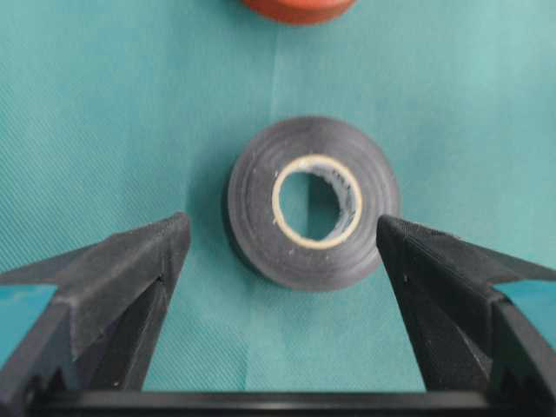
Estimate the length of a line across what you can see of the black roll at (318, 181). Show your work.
Physical span ≈ 6.9 cm
Edge pixels: (281, 284), (341, 121)
Apparent span = √((341 − 281)² + (284 − 121)²) = 174 px
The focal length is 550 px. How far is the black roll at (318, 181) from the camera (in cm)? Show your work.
Distance from the camera = focal length × physical span ÷ apparent span = 550 × 6.9 ÷ 174 = 21.8 cm
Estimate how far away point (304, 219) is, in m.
0.231
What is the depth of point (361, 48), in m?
0.250
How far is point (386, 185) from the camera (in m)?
0.221
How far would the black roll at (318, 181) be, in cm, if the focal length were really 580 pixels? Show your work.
Distance from the camera = focal length × physical span ÷ apparent span = 580 × 6.9 ÷ 174 = 23.0 cm
